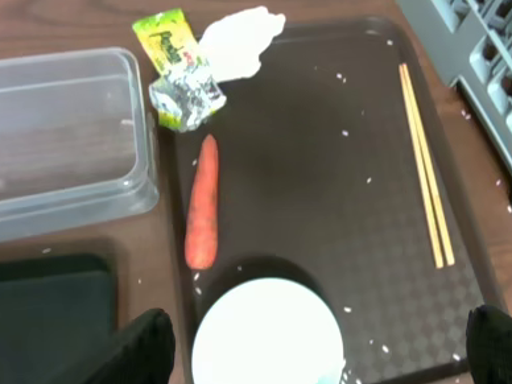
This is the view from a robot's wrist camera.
Give me the range from the camera to the white tissue seen at (x=236, y=37). 47.7 cm.
Tell me how wide the white tissue seen at (x=236, y=37) is. 9.0 cm.
please estimate depth for the carrot seen at (x=202, y=224) 39.3 cm.
